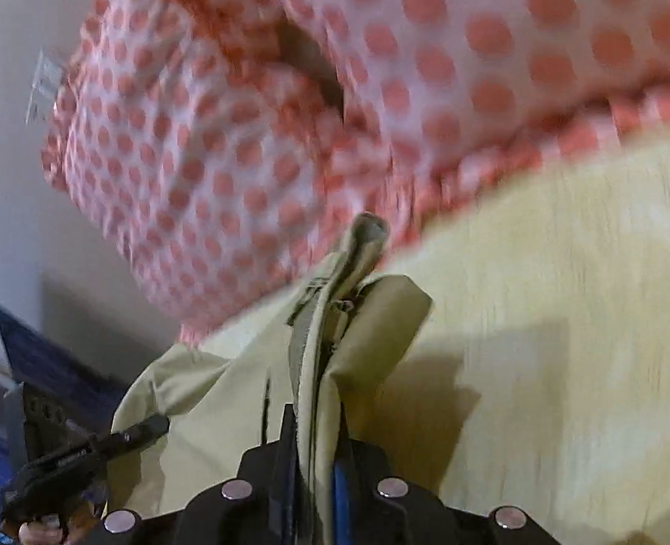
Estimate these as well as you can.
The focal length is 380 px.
### Locate the bedspread and estimate the distance from the camera (millimetres). Not visible? Then just say "None".
(593, 362), 126 millimeters

### Tell me the distance between the camera and point (534, 344).
155 millimeters

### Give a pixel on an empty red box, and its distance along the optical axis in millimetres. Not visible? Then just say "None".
None

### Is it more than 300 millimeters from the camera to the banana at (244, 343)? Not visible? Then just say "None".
None

### Between point (297, 173) and point (496, 38), how far is it?
224 millimeters

